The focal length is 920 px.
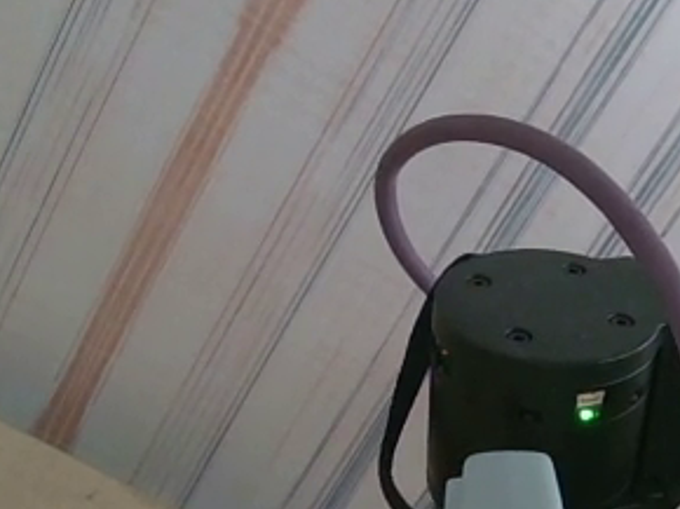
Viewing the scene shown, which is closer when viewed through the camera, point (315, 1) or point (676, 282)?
point (676, 282)

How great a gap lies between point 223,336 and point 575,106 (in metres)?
0.325

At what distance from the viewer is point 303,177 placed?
70.5 centimetres

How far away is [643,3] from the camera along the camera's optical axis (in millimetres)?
643

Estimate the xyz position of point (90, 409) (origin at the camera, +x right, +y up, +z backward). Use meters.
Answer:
(-0.200, -0.128, -0.776)

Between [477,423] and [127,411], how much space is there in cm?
59.9

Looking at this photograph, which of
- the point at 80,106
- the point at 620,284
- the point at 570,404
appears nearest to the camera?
the point at 570,404

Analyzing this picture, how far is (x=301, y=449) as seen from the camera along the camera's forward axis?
30.02 inches

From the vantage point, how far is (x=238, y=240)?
0.724 metres

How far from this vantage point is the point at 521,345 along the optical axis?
209 mm

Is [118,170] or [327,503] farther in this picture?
[327,503]

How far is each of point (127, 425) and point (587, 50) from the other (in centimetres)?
46.9

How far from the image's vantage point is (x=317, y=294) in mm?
727

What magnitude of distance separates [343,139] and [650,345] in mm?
500

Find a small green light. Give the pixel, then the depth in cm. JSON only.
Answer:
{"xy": [582, 414], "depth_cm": 20.7}

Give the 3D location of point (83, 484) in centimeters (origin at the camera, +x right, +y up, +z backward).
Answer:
(-18.4, -16.8, -68.7)

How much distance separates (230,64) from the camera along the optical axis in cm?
69.1

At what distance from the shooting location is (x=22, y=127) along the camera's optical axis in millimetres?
721
